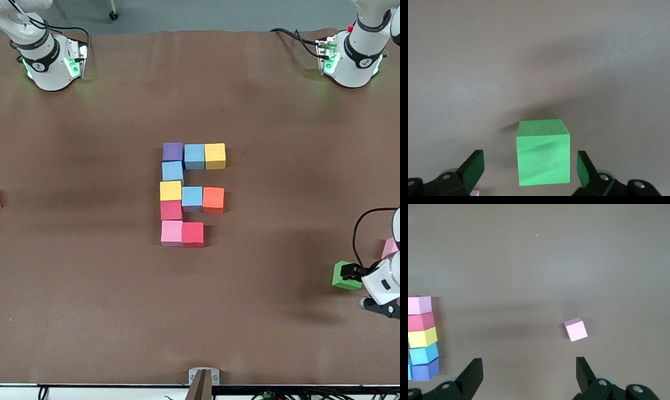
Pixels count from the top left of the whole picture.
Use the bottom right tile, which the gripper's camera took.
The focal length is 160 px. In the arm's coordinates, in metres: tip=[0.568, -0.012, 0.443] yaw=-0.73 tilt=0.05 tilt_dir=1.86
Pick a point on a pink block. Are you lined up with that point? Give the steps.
Pink block: at (576, 329)
Spot straight below the gripper: (541, 307)
Error right in the image: about 0.121 m
Error up in the image: about -0.070 m
Image right, in the arm's axes = (cos(yaw), sin(yaw)) = (cos(-0.73), sin(-0.73)) = (0.745, -0.667)
Image up, in the arm's axes = (-sin(yaw), cos(yaw)) = (0.667, 0.745)
Move = error right * image right + error up * image up = 0.121 * (0.745, -0.667) + (-0.070) * (0.667, 0.745) = (0.043, -0.133) m
New position = tip + move = (0.568, -0.012) + (0.043, -0.133) = (0.611, -0.145) m
Distance to move = sqrt(0.043^2 + (-0.133)^2) = 0.140 m
Lined up (within 0.02 m)? 0.140 >= 0.02, so no
